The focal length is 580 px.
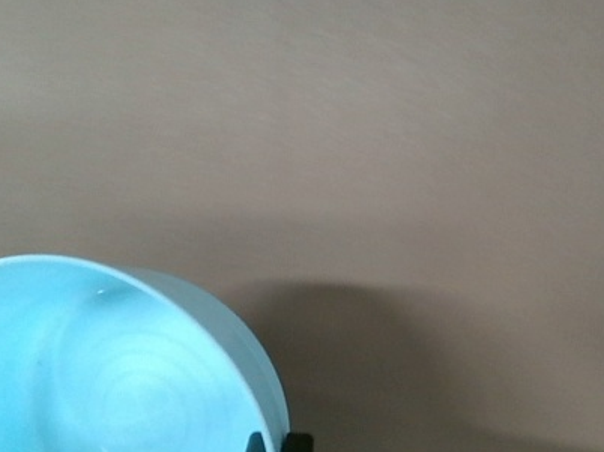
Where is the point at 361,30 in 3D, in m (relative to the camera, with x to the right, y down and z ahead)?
(0.020, -0.067, 0.202)

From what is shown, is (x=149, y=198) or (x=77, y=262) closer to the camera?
(x=77, y=262)

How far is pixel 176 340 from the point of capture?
0.186 m

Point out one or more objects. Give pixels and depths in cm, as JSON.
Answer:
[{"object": "light blue bowl", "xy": [48, 421], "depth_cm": 19.4}]

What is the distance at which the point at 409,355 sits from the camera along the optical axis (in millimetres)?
205

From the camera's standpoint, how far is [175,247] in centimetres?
24.7

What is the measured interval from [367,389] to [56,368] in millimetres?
109

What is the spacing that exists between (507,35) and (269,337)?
0.452 ft

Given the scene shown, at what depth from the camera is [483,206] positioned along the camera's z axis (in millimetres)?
189

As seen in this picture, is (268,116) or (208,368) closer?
(208,368)

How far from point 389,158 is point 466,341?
0.068m

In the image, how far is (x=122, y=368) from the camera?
0.628 feet

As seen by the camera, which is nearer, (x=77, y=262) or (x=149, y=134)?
(x=77, y=262)

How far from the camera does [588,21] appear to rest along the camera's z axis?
0.171 metres

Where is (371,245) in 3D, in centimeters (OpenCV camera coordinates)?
(2.5, 0.7, 20.7)

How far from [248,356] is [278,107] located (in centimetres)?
10.3

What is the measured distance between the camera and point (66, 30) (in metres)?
0.263

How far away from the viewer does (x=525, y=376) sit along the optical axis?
0.614 feet
